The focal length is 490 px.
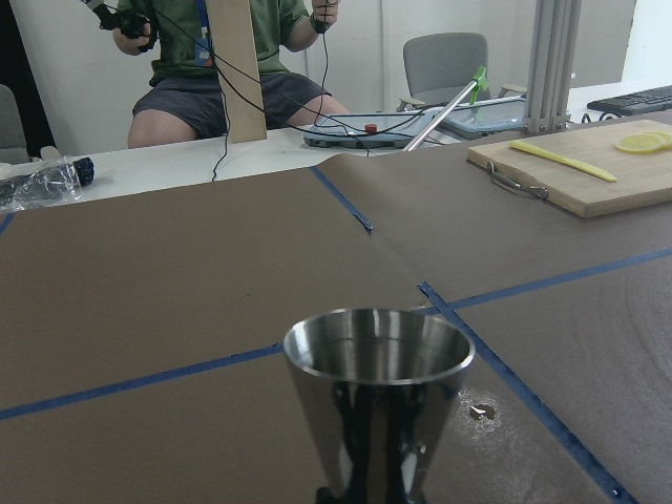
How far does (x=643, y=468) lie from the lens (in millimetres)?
250

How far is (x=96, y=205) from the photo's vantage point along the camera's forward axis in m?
0.64

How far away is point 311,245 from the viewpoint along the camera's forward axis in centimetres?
49.9

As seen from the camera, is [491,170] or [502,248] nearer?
[502,248]

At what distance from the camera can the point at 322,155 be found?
3.690ft

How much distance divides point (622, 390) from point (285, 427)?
20.7 cm

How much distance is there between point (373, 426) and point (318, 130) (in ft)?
3.71

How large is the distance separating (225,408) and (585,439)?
0.689 ft

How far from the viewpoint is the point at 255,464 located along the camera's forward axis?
268mm

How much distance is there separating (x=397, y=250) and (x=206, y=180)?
66.2 cm

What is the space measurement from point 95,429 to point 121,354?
73 millimetres

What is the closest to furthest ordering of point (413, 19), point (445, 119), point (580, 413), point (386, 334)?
point (386, 334) → point (580, 413) → point (445, 119) → point (413, 19)

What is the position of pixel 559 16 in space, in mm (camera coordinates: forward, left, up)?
(687, -314, 337)

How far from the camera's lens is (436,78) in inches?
93.32

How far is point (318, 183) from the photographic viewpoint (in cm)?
65.9

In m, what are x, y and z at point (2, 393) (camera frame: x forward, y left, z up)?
(0.331, 0.227, -0.094)

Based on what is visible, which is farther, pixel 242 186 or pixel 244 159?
pixel 244 159

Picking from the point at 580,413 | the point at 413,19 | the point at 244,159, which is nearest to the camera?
the point at 580,413

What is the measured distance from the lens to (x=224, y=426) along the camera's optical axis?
0.962 feet

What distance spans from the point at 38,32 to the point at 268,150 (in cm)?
160.3

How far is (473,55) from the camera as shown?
7.828 ft

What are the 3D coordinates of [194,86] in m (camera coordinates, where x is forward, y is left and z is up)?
(1.498, 0.435, 0.516)
